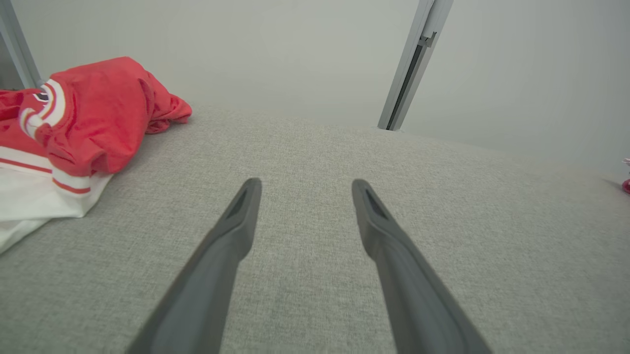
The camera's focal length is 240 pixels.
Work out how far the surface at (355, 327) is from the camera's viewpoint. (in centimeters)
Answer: approximately 14.3cm
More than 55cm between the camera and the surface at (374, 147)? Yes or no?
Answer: no
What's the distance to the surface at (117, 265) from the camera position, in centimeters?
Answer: approximately 15.2cm
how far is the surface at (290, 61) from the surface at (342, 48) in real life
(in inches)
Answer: approximately 5.3in
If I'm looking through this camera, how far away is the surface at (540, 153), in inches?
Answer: approximately 28.7in
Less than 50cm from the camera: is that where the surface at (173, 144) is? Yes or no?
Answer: yes
